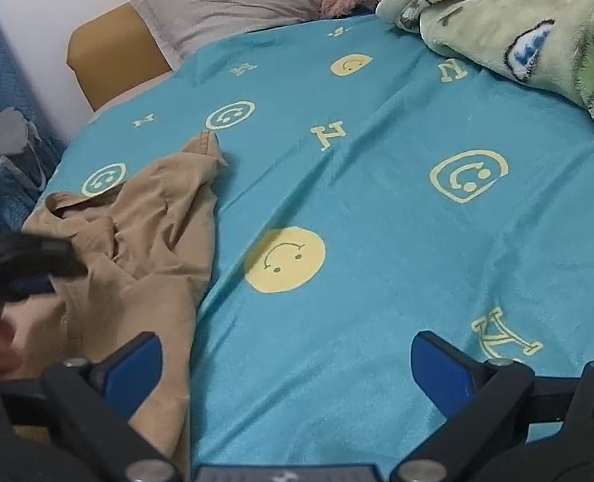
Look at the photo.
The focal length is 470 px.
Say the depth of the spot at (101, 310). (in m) ~0.339m
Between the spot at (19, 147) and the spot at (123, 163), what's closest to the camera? The spot at (123, 163)
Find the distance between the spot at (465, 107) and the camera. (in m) ~0.474m
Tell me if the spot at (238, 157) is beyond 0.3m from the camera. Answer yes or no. Yes
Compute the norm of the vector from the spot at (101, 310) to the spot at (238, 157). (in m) ~0.249m
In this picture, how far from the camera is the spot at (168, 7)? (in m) ~0.882m
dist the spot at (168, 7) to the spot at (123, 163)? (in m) ~0.467m
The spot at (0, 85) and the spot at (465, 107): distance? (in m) ~1.198m
